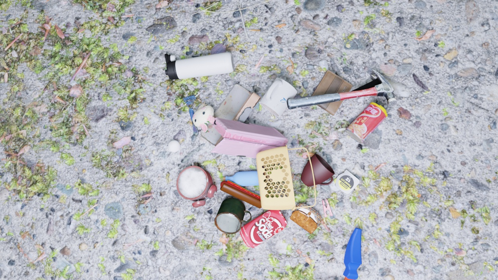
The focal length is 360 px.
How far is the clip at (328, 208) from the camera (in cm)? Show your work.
Edges: (323, 199), (326, 217)
Real size: about 5.7 cm
Size in pixels = sqrt((326 - 323)^2 + (217 - 199)^2) = 18 px
Depth = focal length * real size / size in pixels = 360 * 5.7 / 18 = 114.0 cm
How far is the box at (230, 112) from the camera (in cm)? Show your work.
Edges: (248, 91), (209, 142)
Real size: about 20.9 cm
Size in pixels = sqrt((248 - 209)^2 + (142 - 91)^2) = 64 px
Depth = focal length * real size / size in pixels = 360 * 20.9 / 64 = 117.6 cm
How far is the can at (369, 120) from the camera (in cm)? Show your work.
Edges: (382, 106), (352, 138)
Real size: about 13.8 cm
Size in pixels = sqrt((382 - 352)^2 + (138 - 106)^2) = 44 px
Depth = focal length * real size / size in pixels = 360 * 13.8 / 44 = 112.9 cm
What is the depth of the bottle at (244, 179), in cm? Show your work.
Edges: (225, 179), (258, 177)
Real size: about 10.7 cm
Size in pixels = sqrt((258 - 225)^2 + (179 - 177)^2) = 33 px
Depth = focal length * real size / size in pixels = 360 * 10.7 / 33 = 116.7 cm
